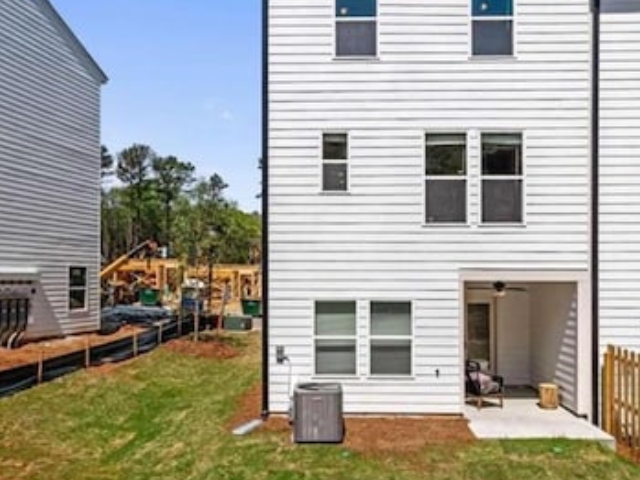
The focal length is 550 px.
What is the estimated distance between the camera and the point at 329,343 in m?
10.1

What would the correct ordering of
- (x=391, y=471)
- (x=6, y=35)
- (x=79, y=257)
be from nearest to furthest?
(x=391, y=471) < (x=6, y=35) < (x=79, y=257)

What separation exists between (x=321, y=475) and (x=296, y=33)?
7.63 meters

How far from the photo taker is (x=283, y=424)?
9769mm

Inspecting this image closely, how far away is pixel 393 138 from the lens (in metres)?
10.2

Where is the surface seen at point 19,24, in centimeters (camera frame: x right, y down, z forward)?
(-831, -596, 1560)

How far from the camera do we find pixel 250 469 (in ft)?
26.4

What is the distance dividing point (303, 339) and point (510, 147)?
5248 mm

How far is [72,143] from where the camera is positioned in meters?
17.8

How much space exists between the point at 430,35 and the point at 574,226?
4431mm

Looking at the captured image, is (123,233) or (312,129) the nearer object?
(312,129)

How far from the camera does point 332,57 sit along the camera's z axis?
10297mm

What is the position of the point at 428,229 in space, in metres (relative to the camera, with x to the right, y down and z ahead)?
(2.02, -0.18, 10.12)

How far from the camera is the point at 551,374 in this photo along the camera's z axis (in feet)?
36.4

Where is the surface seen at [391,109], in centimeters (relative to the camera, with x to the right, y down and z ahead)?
(135, -243, 1022)

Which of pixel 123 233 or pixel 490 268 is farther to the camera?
pixel 123 233

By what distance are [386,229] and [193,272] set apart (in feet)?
57.0

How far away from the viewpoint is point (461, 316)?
995 cm

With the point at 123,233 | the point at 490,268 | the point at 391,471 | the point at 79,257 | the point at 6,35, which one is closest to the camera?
the point at 391,471

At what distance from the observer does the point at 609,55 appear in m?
10.1

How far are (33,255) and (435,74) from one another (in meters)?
12.3

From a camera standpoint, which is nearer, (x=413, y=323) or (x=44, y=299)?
(x=413, y=323)

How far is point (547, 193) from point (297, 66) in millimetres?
5172
